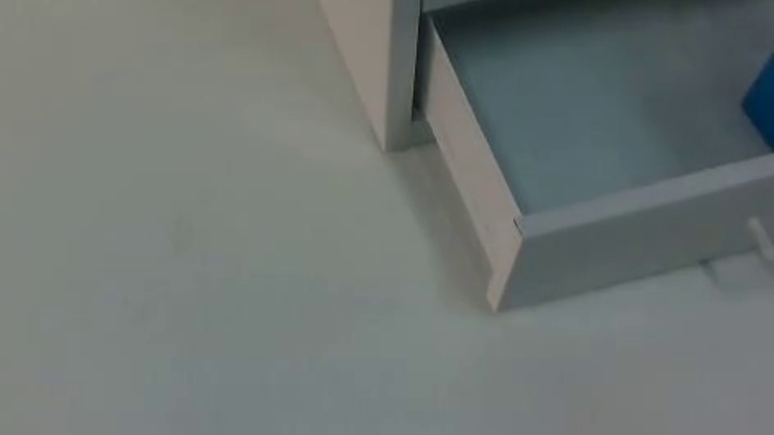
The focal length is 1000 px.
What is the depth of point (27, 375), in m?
0.51
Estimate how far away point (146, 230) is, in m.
0.56
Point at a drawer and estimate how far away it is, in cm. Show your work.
Location: (607, 161)
Edges: (447, 165), (740, 108)
Size in the image = sqrt((740 - 447)**2 + (165 - 108)**2) = 298 px
True size ~ 17.1 cm
Depth = focal length * true size / size in the image = 1000 * 17.1 / 298 = 57.4 cm
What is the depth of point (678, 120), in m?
0.56
